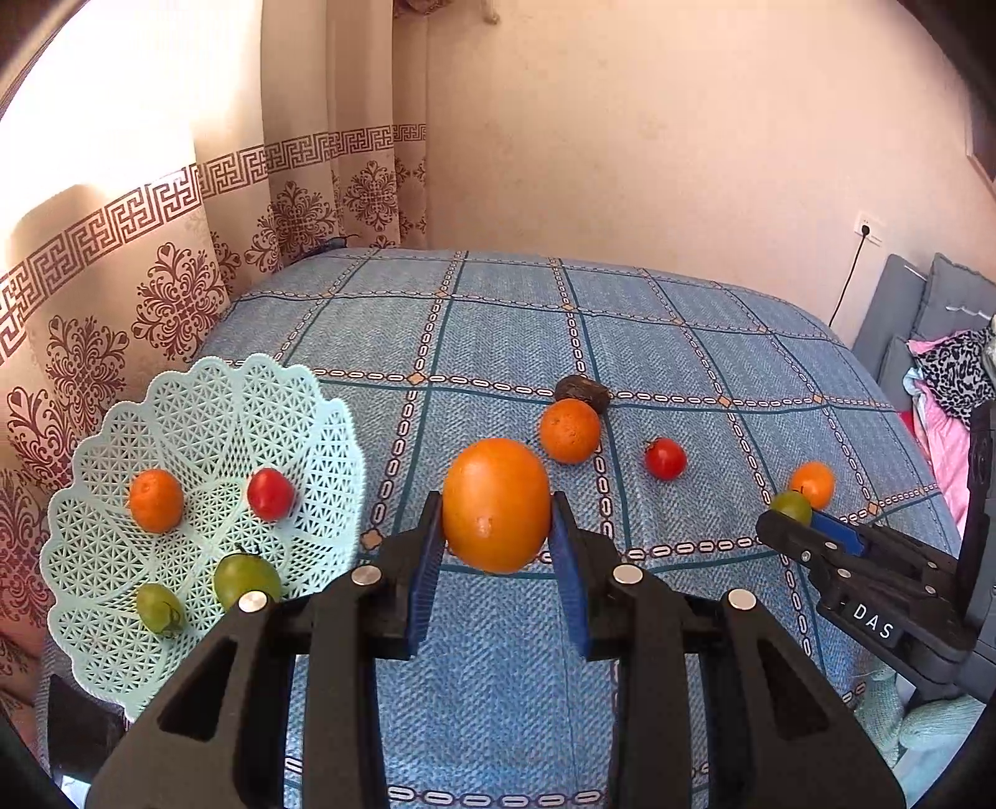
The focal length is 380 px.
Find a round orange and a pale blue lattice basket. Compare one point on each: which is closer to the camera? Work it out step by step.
Round orange: at (496, 490), depth ~ 10.5 cm
Pale blue lattice basket: at (216, 422), depth ~ 20.2 cm
Depths: 10.5 < 20.2
Closer to the camera: round orange
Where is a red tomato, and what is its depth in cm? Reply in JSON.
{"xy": [271, 493], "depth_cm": 17.1}
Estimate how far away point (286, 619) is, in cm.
6.7
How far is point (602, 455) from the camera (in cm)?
23.8
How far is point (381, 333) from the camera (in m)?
0.311
